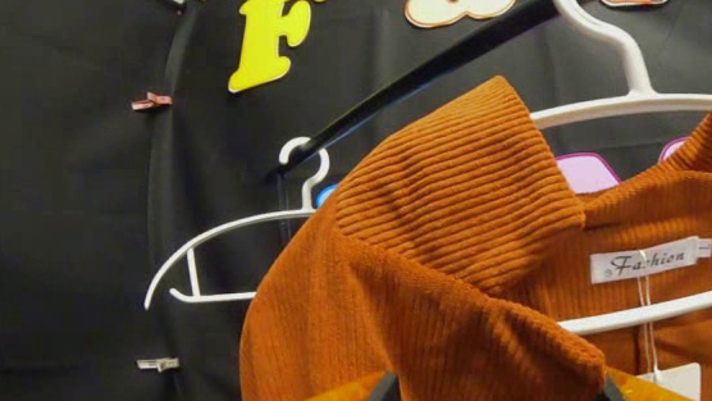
Which is nearer to us in this shot, the spot at (543, 381) or the spot at (672, 373)?
[A] the spot at (672, 373)
[B] the spot at (543, 381)
[B] the spot at (543, 381)
I want to know how far the orange ribbed garment seen at (468, 295) is from the camera.
[A] 12cm
[B] 5cm
[A] 12cm
Find the real distance, not the image one, between the orange ribbed garment seen at (468, 295) and the spot at (697, 242).
[A] 11cm
[B] 6cm
[A] 11cm
If I'm looking through this camera, how far away is the spot at (693, 338)?
[A] 45cm
[B] 13cm
[C] 85cm
[D] 24cm
[B] 13cm
The spot at (410, 223) is how far from the spot at (543, 381)?
[A] 5cm
[B] 7cm
[B] 7cm
Estimate how far from the lens the spot at (386, 370) is.
[A] 13cm
[B] 7cm
[A] 13cm
